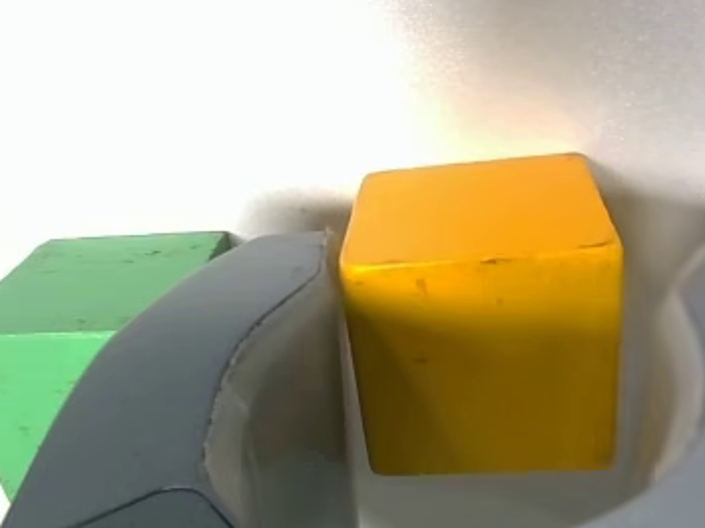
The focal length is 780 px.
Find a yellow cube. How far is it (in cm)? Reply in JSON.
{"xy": [484, 265], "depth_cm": 10.8}
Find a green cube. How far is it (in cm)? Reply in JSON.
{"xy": [28, 339], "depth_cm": 12.6}
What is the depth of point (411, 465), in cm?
12.6
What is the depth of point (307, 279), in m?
0.107
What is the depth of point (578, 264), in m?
0.106
